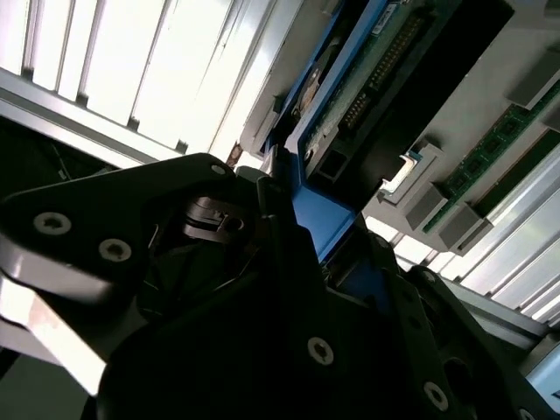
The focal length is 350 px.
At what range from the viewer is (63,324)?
0.06 metres

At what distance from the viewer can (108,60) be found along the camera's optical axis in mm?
242

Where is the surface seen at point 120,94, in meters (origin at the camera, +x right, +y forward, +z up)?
(-0.117, 0.253, 0.084)

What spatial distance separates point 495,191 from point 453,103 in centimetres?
8.1

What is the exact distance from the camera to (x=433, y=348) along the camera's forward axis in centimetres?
8.1

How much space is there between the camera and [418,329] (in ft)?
0.28

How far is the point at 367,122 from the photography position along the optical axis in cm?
10.8

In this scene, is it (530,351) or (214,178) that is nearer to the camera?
(214,178)

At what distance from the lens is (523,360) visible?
0.37m

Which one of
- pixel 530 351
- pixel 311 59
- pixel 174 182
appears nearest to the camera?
pixel 174 182

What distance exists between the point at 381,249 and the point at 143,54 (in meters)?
0.21

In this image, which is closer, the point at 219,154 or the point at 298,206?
the point at 298,206

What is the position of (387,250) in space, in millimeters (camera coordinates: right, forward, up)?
(39, 124, -15)

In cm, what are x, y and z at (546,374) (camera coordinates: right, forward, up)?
(26.6, 34.1, -16.6)

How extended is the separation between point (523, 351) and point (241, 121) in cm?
38.5

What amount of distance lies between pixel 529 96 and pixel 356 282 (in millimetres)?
194

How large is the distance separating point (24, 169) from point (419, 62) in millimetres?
1431

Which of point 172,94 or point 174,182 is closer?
point 174,182

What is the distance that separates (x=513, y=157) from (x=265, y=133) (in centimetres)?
18.7

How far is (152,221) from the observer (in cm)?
8.9

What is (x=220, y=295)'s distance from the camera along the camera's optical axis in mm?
76

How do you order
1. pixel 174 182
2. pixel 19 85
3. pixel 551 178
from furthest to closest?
1. pixel 551 178
2. pixel 19 85
3. pixel 174 182

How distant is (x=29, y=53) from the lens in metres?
0.24
